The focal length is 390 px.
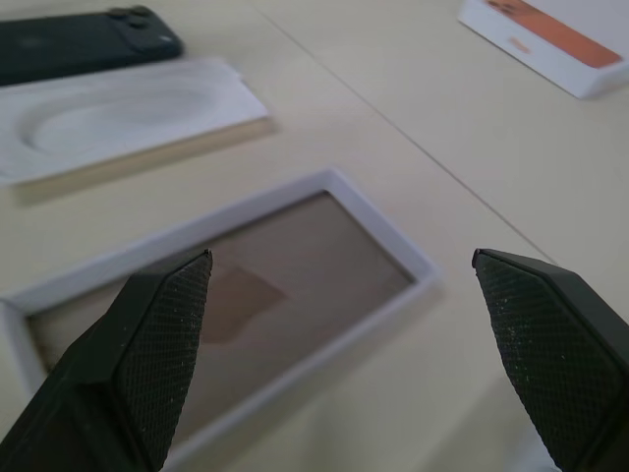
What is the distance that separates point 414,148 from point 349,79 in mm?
94

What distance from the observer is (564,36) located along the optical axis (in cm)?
40.2

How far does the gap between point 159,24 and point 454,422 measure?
1.138 feet

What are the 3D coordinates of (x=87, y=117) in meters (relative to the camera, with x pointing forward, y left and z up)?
(0.250, 0.144, 0.077)

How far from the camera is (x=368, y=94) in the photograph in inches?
12.48

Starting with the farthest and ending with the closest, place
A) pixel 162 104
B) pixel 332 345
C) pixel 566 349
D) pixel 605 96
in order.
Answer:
pixel 605 96, pixel 162 104, pixel 332 345, pixel 566 349

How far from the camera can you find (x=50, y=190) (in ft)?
0.69

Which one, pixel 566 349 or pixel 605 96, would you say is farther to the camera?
pixel 605 96

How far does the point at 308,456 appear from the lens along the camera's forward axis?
14.6 cm

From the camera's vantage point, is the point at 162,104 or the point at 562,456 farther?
the point at 162,104

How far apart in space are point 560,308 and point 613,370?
0.01m

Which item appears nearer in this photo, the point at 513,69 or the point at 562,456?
the point at 562,456

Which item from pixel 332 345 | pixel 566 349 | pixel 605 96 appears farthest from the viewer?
pixel 605 96

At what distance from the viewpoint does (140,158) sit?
0.23m

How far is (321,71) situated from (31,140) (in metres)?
0.22

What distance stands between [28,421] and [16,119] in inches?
9.94

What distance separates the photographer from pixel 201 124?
0.26m

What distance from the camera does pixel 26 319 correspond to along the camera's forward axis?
164mm

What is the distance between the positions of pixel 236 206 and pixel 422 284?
0.356ft

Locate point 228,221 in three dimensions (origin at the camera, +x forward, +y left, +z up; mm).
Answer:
(212, 44, 8)

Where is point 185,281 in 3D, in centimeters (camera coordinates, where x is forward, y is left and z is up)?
(8.3, 2.6, -1.0)

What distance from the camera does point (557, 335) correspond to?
6.8 centimetres

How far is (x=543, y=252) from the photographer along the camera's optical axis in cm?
23.6
